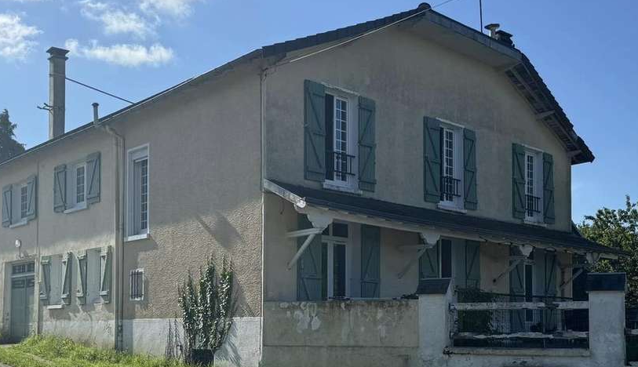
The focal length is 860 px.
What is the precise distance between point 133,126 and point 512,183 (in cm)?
903

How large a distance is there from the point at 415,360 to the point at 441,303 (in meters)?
0.98

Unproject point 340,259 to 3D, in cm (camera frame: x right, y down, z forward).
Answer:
(41, 142, 1622)

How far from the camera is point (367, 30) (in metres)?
16.7

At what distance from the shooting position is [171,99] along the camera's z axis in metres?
17.7

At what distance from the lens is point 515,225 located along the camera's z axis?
67.6 ft

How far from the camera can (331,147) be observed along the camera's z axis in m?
16.5

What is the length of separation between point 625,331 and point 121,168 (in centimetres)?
1201

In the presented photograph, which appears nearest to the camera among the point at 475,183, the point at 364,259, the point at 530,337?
the point at 530,337

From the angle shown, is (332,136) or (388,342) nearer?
(388,342)

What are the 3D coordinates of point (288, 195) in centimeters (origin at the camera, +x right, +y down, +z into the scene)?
(-50, 20, 1405)

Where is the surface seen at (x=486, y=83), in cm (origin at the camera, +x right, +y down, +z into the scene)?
(399, -239, 2060)

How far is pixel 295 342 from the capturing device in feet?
46.7

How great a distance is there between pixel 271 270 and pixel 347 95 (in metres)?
4.03

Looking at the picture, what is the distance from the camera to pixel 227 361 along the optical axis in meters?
15.5

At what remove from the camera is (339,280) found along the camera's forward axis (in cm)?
1612

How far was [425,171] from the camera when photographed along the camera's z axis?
1831 centimetres

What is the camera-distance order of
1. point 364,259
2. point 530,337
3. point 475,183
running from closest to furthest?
1. point 530,337
2. point 364,259
3. point 475,183

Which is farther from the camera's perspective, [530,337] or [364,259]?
[364,259]

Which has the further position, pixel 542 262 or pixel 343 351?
pixel 542 262

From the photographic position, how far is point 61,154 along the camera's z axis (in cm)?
2233

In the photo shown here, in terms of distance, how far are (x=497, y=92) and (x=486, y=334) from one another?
380 inches

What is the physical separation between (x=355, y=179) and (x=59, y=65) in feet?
52.4
